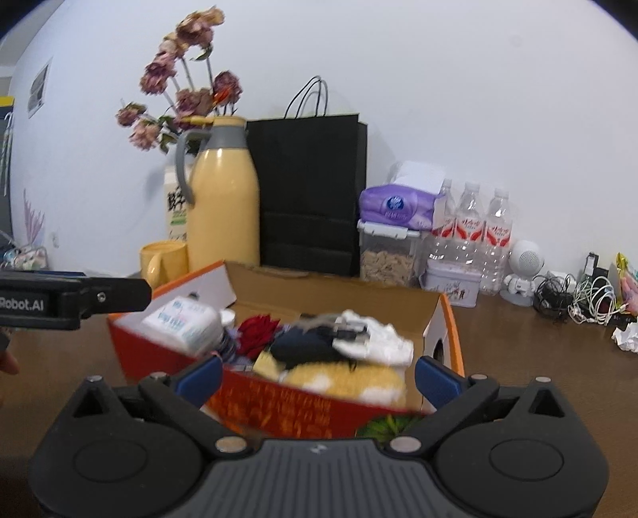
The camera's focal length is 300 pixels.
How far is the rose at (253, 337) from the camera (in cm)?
33.3
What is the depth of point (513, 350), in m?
0.35
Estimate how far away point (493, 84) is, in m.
0.44
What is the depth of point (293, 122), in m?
0.52
